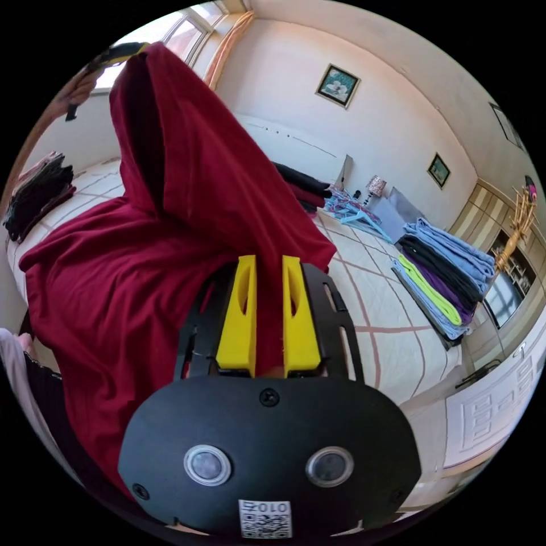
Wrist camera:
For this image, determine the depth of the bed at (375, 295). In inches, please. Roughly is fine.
The depth is 14 inches.
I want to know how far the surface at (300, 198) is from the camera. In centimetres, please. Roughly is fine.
50 centimetres from the camera.
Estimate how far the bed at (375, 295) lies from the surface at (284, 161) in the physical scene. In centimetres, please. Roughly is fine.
Close to 212 centimetres.
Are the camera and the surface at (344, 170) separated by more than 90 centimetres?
yes
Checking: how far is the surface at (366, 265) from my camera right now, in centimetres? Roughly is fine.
The camera is 45 centimetres from the surface at (366, 265).
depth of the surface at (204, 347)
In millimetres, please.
65 millimetres.
